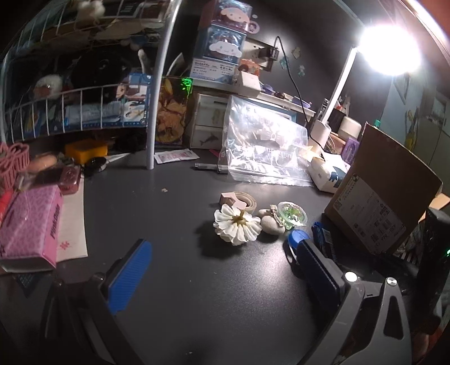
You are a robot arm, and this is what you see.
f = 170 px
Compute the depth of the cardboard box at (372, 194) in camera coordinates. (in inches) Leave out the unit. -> 7.4
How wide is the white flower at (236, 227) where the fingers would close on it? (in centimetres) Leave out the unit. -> 5.3
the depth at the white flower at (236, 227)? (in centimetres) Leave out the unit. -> 18.0
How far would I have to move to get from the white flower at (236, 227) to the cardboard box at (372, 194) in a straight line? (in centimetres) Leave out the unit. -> 21.3
